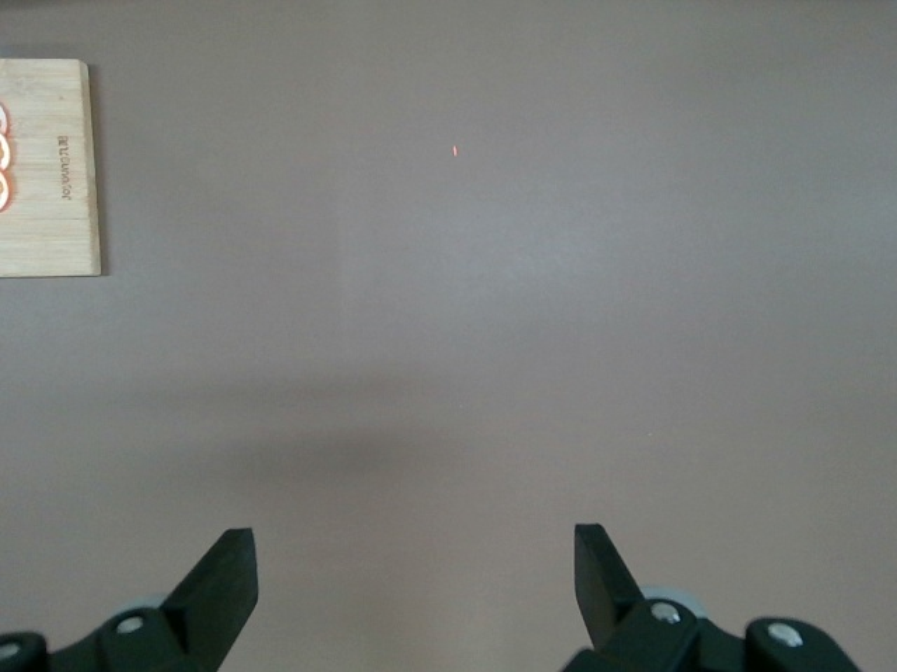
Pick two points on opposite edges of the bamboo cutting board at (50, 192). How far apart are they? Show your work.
Physical size ≈ 24.1 cm
Edge pixels: (50, 60), (50, 275)
Apparent size = 275 - 60 = 215 px
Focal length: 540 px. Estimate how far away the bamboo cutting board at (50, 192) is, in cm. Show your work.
Distance from the camera = focal length × physical size / apparent size = 540 × 24.1 / 215 = 60.5 cm
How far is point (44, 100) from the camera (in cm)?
60.8
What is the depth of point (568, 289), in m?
0.652
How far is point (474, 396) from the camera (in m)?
0.659
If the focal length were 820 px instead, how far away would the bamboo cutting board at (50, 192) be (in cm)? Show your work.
Distance from the camera = focal length × physical size / apparent size = 820 × 24.1 / 215 = 91.9 cm
